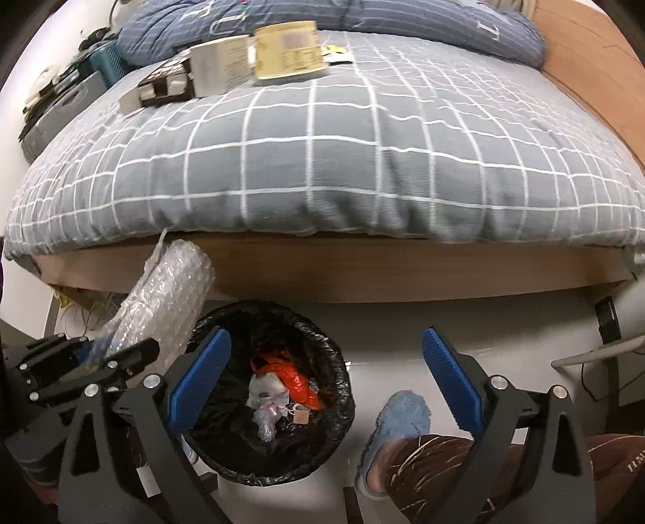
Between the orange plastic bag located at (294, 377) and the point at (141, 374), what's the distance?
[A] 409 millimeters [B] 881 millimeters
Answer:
[A] 409 millimeters
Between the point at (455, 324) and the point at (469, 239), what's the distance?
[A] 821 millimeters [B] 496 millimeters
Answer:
[B] 496 millimeters
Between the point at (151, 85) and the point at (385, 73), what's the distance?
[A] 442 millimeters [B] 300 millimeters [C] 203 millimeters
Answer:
[B] 300 millimeters
